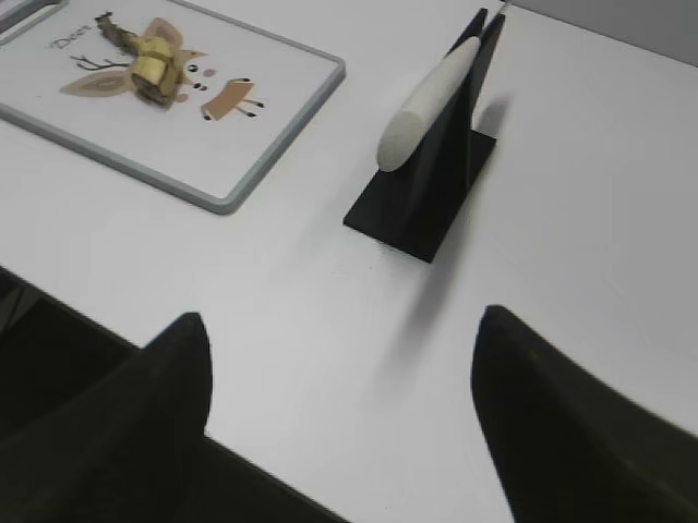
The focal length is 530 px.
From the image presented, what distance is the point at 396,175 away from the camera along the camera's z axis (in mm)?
363

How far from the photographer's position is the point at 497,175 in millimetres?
488

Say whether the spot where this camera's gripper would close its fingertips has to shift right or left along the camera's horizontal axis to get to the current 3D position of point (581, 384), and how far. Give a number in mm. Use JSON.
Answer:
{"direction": "right", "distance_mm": 38}

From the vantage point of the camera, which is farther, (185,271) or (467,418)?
(185,271)

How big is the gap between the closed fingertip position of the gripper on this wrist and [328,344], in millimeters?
268

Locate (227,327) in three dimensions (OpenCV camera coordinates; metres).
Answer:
(-0.089, 0.062, 0.386)

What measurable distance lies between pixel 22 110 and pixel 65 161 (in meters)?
0.077

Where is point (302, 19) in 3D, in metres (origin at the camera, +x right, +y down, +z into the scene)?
(-0.053, -0.246, 0.593)

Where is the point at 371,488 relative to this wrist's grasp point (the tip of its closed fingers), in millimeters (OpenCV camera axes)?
(14, 128, 214)

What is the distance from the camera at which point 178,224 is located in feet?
1.412

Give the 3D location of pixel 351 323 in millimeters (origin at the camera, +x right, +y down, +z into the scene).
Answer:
(0, 60, 396)

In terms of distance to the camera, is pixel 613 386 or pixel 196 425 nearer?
pixel 196 425

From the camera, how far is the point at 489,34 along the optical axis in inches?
15.15

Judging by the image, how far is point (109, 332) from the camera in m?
0.376

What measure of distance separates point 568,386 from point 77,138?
483mm

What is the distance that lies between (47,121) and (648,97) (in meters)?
0.588

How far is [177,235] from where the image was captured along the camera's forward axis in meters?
0.424

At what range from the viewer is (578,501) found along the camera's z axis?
73mm

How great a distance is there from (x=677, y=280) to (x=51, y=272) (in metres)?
0.488

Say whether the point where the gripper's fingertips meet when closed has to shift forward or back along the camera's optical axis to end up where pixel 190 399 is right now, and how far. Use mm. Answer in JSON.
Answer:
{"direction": "back", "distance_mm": 19}

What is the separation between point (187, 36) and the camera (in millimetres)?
558

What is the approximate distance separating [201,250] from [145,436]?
349 mm

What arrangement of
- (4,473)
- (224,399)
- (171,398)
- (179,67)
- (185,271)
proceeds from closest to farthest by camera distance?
(4,473) → (171,398) → (224,399) → (185,271) → (179,67)

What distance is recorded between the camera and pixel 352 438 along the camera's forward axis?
35.1 cm

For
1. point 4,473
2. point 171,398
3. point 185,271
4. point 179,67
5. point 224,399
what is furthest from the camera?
point 179,67

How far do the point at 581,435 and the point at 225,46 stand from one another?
1.823 ft
